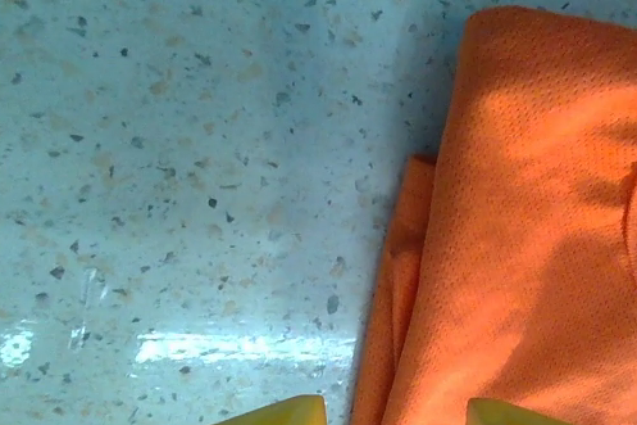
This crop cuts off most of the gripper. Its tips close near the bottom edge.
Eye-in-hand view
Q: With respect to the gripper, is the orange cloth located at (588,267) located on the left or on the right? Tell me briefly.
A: That's right.
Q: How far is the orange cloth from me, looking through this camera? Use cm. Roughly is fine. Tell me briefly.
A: Depth: 14 centimeters.
